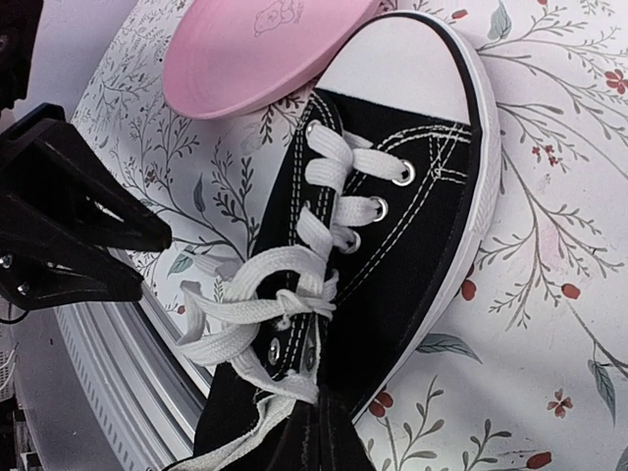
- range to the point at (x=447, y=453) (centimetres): 11.2
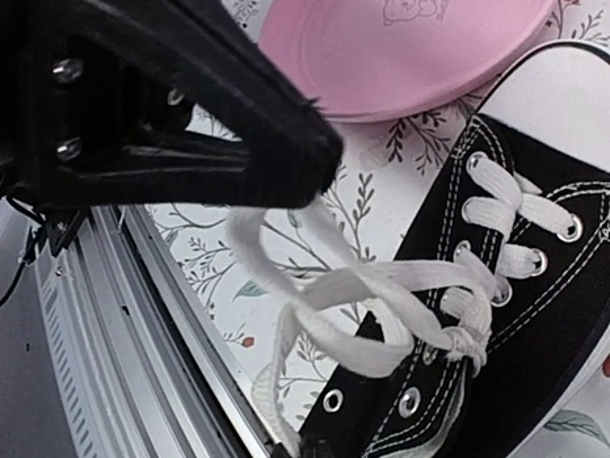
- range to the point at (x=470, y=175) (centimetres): 14.9
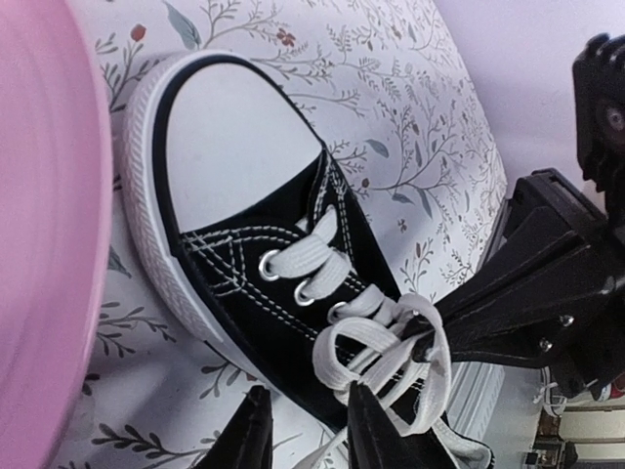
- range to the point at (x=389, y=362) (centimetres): 10.8
